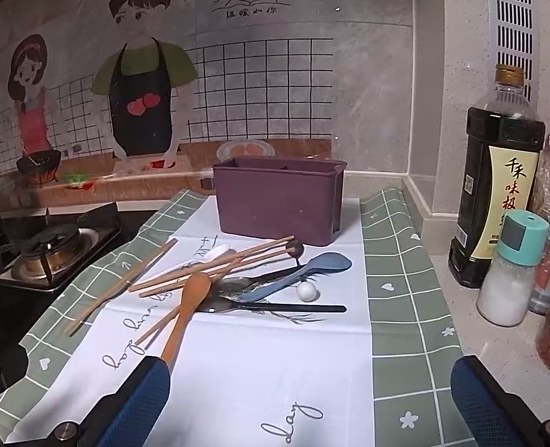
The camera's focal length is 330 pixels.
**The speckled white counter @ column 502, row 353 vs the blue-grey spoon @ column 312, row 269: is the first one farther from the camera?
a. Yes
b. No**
b. No

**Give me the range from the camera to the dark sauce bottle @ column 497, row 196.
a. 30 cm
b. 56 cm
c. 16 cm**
a. 30 cm

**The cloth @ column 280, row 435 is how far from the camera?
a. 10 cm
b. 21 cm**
b. 21 cm

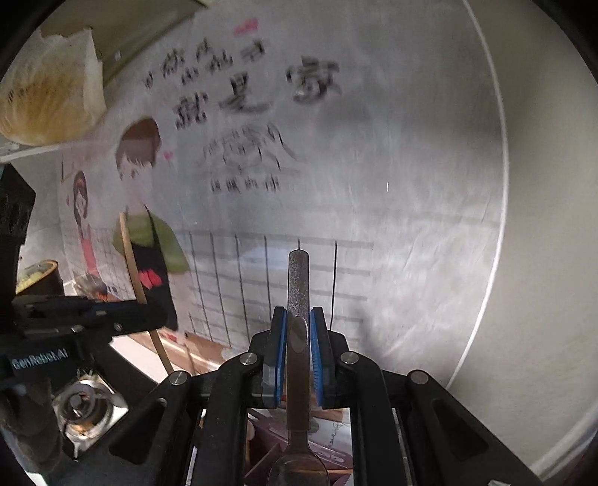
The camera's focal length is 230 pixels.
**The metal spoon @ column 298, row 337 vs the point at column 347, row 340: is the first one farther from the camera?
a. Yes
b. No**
b. No

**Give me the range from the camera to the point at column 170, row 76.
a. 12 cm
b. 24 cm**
b. 24 cm

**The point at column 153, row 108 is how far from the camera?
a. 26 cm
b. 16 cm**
a. 26 cm

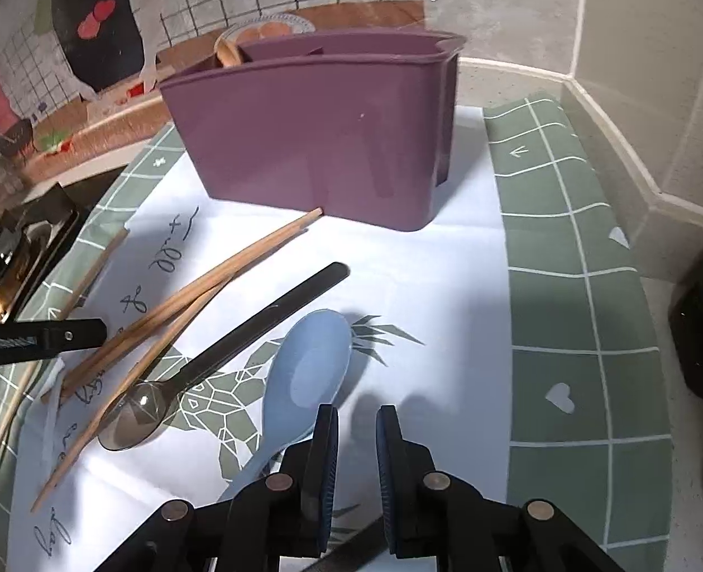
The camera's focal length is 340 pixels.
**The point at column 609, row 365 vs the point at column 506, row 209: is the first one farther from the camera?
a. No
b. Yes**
a. No

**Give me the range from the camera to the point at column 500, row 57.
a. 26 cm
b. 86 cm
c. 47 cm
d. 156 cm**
a. 26 cm

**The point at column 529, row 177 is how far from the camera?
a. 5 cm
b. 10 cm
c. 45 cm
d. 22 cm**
d. 22 cm

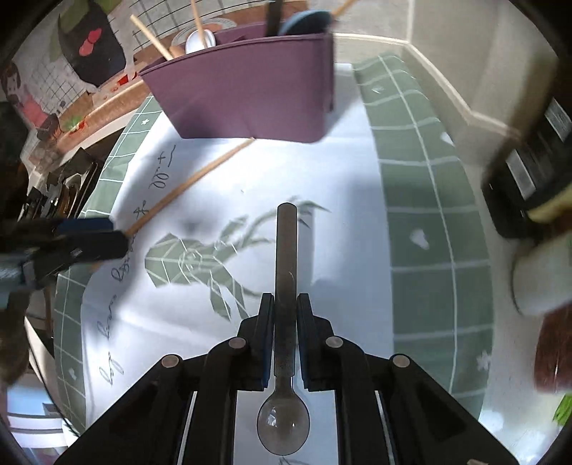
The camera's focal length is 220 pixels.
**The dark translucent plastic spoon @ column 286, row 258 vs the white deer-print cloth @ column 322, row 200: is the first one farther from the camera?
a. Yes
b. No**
b. No

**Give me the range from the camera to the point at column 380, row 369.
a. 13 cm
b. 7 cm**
b. 7 cm

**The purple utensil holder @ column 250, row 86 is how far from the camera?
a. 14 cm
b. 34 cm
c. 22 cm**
a. 14 cm

